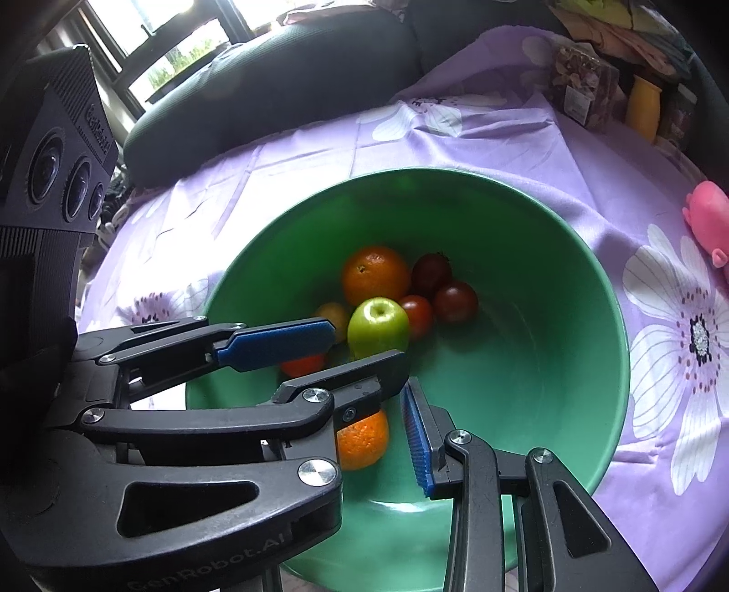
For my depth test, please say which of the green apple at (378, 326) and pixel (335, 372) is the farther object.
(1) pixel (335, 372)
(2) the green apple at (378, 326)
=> 2
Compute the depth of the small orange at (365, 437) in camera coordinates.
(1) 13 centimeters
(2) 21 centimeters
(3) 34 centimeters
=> 1
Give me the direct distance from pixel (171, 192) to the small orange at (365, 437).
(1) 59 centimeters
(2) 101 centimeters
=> 1
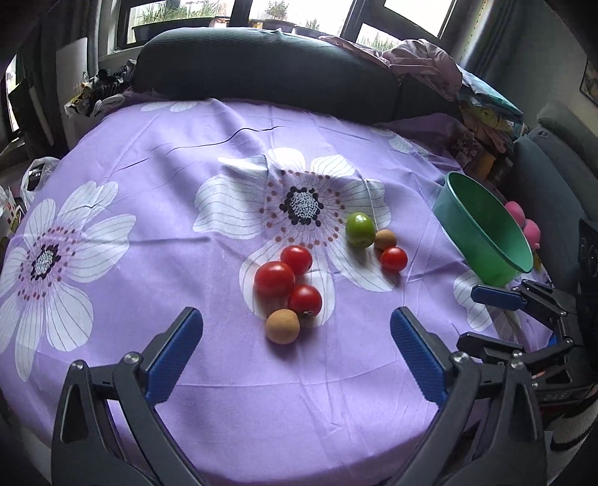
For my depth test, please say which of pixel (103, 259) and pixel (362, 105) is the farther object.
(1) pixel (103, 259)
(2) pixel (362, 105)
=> 2
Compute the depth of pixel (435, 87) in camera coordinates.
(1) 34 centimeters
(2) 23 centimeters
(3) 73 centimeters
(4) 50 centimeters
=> 4
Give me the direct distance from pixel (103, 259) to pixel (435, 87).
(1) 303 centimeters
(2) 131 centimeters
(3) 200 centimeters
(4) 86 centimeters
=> 4
